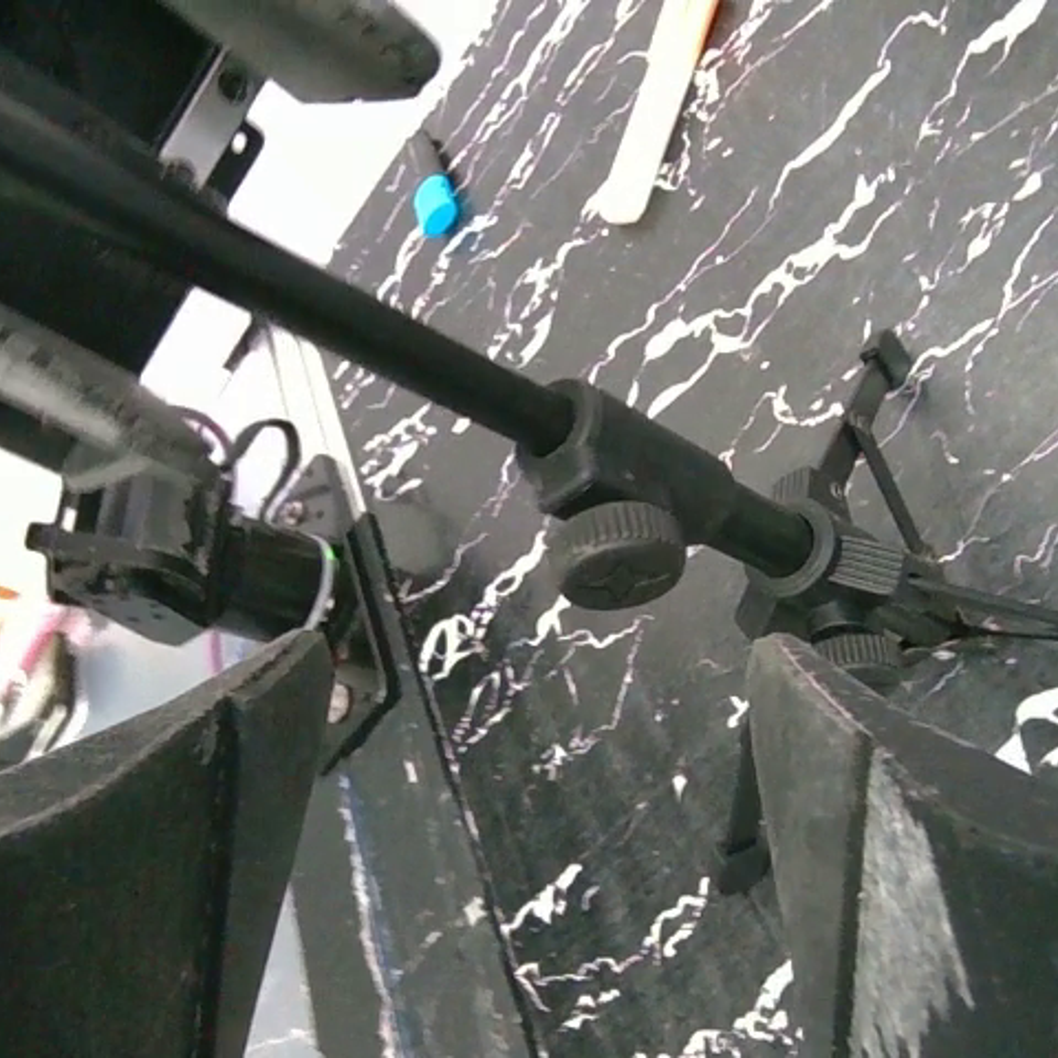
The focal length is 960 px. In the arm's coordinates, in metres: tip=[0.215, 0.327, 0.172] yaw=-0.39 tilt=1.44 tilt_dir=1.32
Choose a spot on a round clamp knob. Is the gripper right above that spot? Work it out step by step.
Round clamp knob: pixel (618, 556)
Going straight down, the gripper lands at: (984, 808)
Gap right in the image ≈ 0.014 m, after correcting for the viewing angle (in raw pixels, the point is left of the landing spot)
Gap up in the image ≈ 0.014 m
Image right, in the arm's axes = (cos(yaw), sin(yaw)) = (cos(-0.39), sin(-0.39)) = (0.925, -0.380)
Image up, in the arm's axes = (-sin(yaw), cos(yaw)) = (0.380, 0.925)
Move = gap right * image right + gap up * image up = 0.014 * (0.925, -0.380) + 0.014 * (0.380, 0.925) = (0.018, 0.008) m
New position = tip + move = (0.215, 0.327) + (0.018, 0.008) = (0.233, 0.335) m
Length of the move = sqrt(0.018^2 + 0.008^2) = 0.01970 m
Lined up (within 0.02 m)? 0.01970 < 0.02, so yes
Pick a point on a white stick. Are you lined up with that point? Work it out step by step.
White stick: pixel (675, 49)
Going straight down, the gripper lands at: (984, 808)
Gap right in the image ≈ -0.054 m
Gap up in the image ≈ 0.347 m
Image right, in the arm's axes = (cos(yaw), sin(yaw)) = (cos(-0.39), sin(-0.39)) = (0.925, -0.380)
Image up, in the arm's axes = (-sin(yaw), cos(yaw)) = (0.380, 0.925)
Move = gap right * image right + gap up * image up = -0.054 * (0.925, -0.380) + 0.347 * (0.380, 0.925) = (0.082, 0.341) m
New position = tip + move = (0.215, 0.327) + (0.082, 0.341) = (0.297, 0.668) m
Length of the move = sqrt(0.082^2 + 0.341^2) = 0.351 m
Lined up (within 0.02 m)? 0.351 >= 0.02, so no
